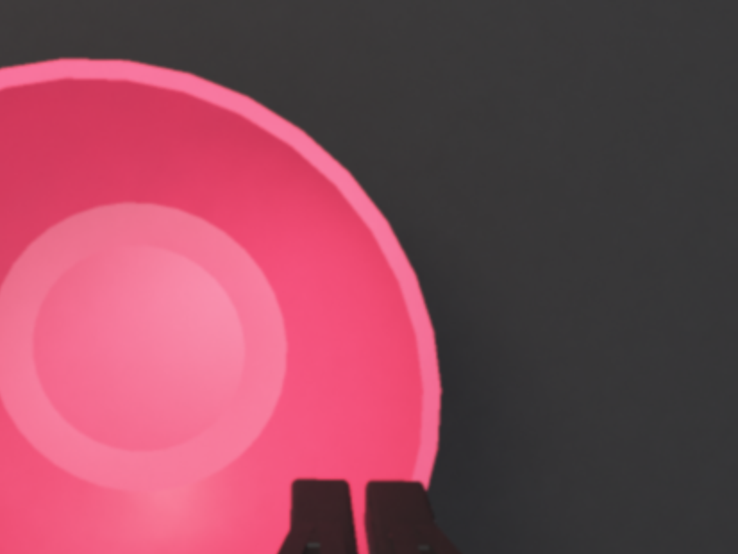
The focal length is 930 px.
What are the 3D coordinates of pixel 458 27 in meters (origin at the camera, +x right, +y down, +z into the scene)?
(0.019, -0.053, 0.198)

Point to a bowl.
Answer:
[86, 342]

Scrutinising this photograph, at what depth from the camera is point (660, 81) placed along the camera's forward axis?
20.3 centimetres

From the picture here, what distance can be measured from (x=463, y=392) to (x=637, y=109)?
0.236ft

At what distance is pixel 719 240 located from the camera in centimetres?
21.0

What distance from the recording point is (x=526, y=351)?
0.696 ft

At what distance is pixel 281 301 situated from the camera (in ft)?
0.66

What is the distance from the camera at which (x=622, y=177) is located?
20.7 cm

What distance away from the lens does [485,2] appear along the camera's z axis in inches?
7.79

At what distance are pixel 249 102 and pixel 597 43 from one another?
0.09m

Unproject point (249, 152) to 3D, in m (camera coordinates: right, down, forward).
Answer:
(-0.023, -0.024, 0.176)

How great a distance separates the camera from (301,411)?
20.2 cm

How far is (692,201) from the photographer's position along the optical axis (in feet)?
0.68

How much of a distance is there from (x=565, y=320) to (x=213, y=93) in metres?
0.10
